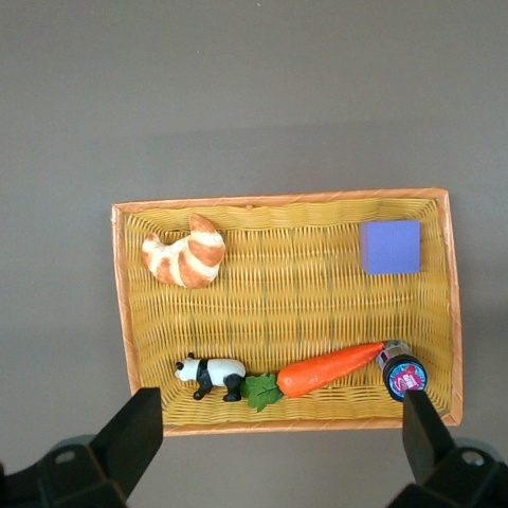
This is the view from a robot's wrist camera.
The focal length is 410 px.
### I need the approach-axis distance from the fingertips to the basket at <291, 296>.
0.374 m.

